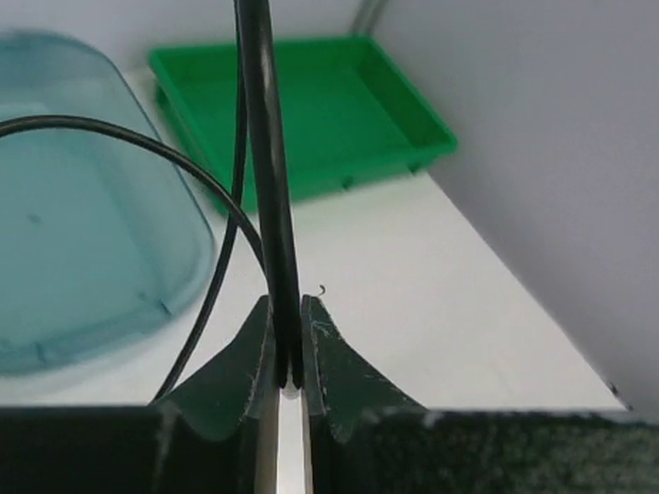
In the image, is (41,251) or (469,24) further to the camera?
(469,24)

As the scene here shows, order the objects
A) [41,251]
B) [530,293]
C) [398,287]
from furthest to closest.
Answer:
[530,293] > [398,287] > [41,251]

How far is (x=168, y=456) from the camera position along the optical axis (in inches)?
1.39

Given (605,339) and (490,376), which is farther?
(605,339)

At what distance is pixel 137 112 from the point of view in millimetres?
570

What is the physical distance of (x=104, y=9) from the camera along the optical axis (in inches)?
24.32

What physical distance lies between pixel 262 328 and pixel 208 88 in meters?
0.676

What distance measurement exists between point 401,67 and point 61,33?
51.5cm

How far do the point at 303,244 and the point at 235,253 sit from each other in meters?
0.084

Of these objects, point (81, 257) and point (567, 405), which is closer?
point (81, 257)

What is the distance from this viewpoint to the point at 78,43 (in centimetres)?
59.5

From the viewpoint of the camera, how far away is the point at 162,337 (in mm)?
510

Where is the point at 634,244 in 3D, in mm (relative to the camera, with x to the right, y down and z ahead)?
(378, -3, 711)

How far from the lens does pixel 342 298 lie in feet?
2.019

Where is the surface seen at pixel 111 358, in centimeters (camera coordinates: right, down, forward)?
(-20.0, 10.1, 48.0)

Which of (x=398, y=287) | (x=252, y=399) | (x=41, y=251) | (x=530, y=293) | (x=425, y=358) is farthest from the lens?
(x=530, y=293)

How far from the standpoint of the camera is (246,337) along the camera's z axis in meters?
0.108

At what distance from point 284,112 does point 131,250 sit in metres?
0.321

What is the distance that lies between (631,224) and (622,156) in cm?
8.6

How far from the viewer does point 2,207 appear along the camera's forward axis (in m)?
0.518

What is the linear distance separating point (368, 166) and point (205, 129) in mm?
210

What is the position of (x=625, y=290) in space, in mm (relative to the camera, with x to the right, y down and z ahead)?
(381, 56, 736)

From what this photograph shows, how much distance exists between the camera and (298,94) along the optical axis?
0.801m
